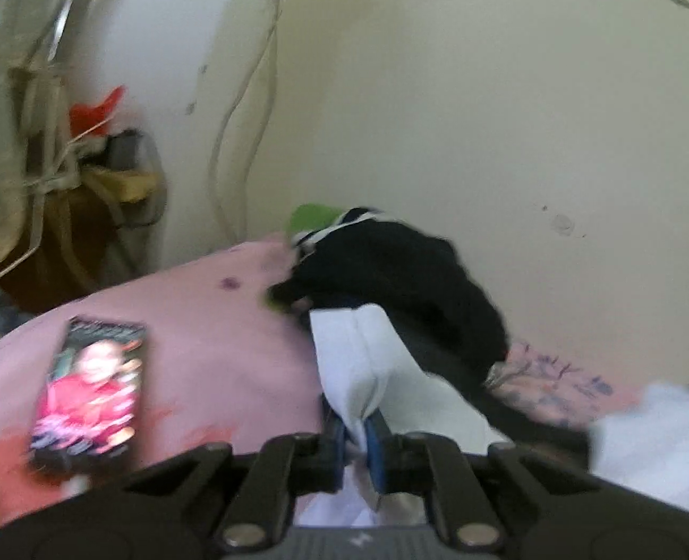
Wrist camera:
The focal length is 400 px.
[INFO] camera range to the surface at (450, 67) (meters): 0.550
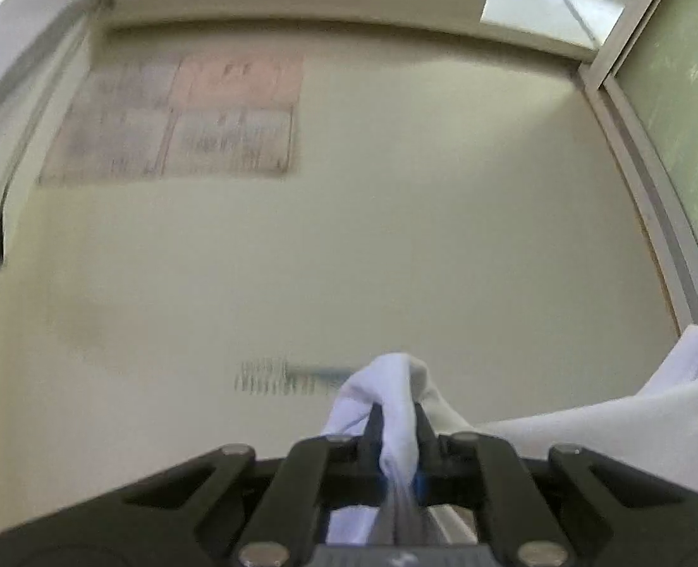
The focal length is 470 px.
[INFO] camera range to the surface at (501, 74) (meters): 1.132
